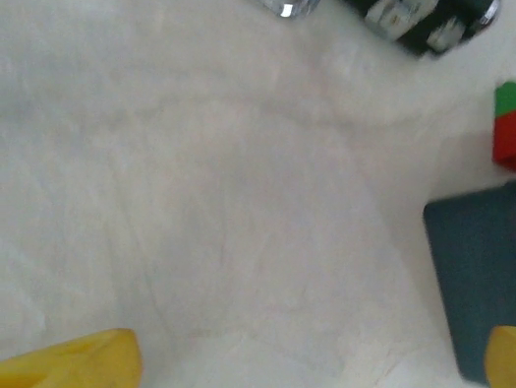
Query: Judging by the photo, is the black briefcase left of the gripper fingertips or right of them?
Result: right
Query: To get the chrome handle over to the black briefcase, would it have to go right or left in the image?
Result: right
Query: Should the gripper be moved down or up in the picture so that it moves away from the chrome handle?
Result: down
Query: Can you tell me whether moving the gripper 100 mm forward would bring its fingertips beyond the chrome handle? Reply YES or NO.
Result: NO
